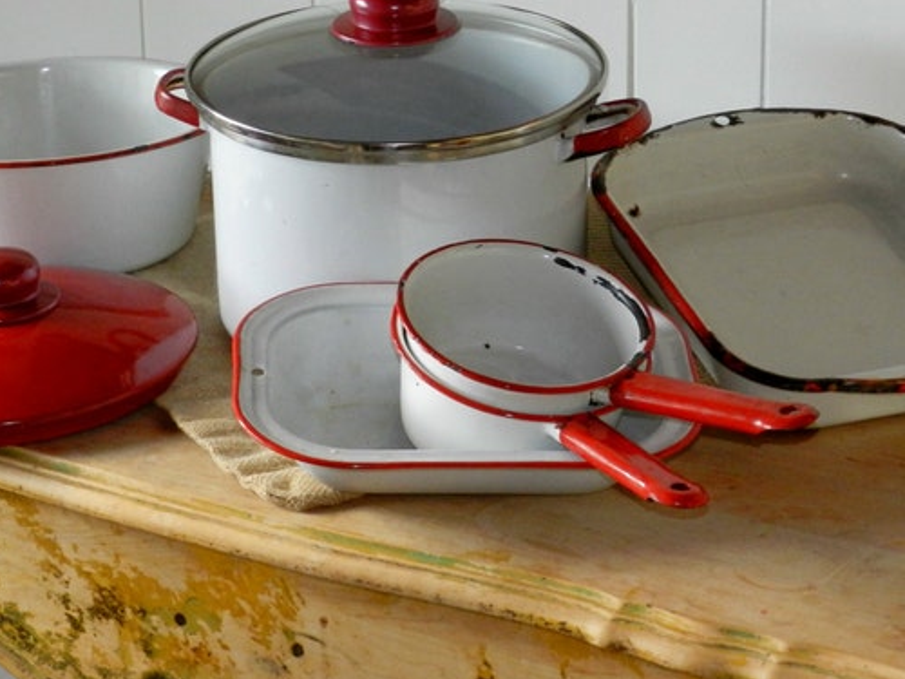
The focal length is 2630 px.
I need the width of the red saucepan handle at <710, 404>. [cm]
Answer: 2.0
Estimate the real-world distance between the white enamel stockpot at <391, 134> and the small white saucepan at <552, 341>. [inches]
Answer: 6.2
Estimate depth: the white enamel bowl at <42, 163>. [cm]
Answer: 169.4
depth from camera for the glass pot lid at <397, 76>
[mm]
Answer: 1593
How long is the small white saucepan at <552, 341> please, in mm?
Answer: 253
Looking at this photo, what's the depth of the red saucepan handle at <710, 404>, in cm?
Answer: 141.5
